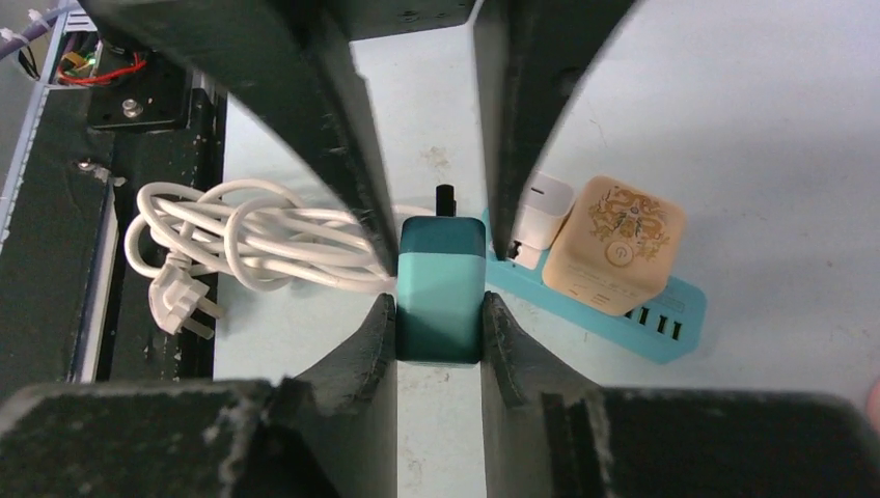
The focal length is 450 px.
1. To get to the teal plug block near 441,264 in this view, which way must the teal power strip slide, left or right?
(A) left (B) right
(A)
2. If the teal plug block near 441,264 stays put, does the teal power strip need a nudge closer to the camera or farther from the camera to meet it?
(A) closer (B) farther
(A)
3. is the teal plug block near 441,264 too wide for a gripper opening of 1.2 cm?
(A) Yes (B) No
(A)
